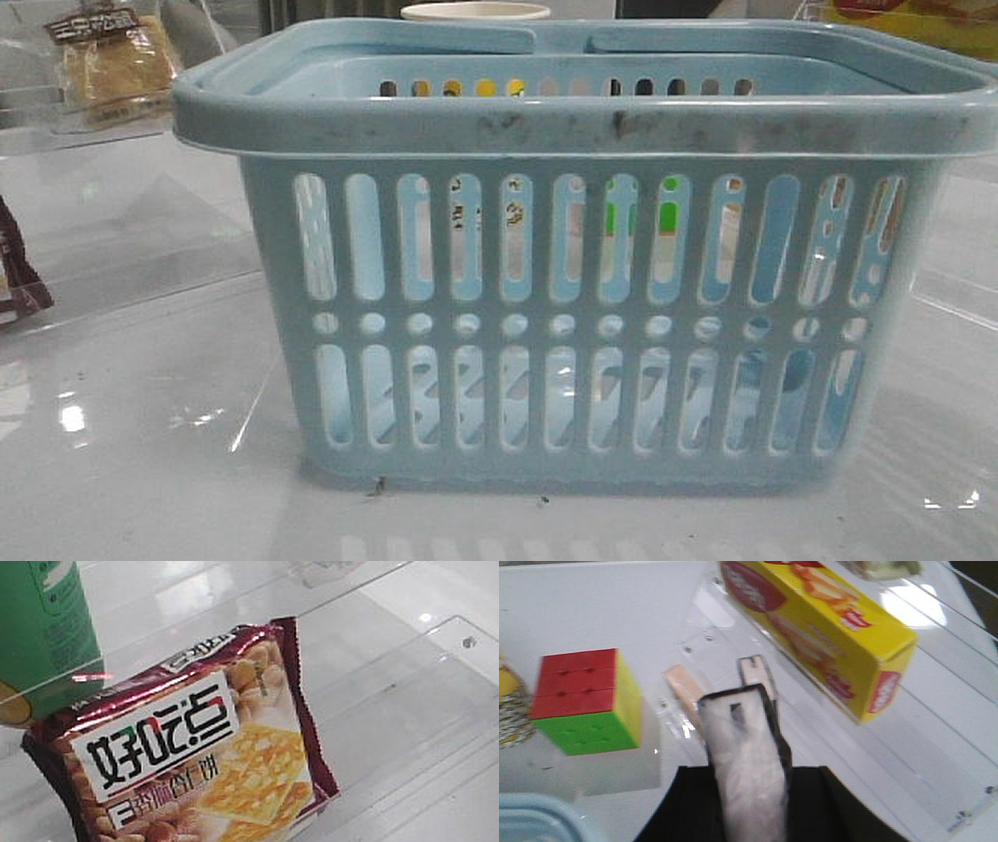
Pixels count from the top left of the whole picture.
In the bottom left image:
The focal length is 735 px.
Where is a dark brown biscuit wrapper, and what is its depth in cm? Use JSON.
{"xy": [190, 767], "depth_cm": 36.2}
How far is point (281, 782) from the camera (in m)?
0.404
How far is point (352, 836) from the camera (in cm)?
44.1
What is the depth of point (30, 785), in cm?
47.2
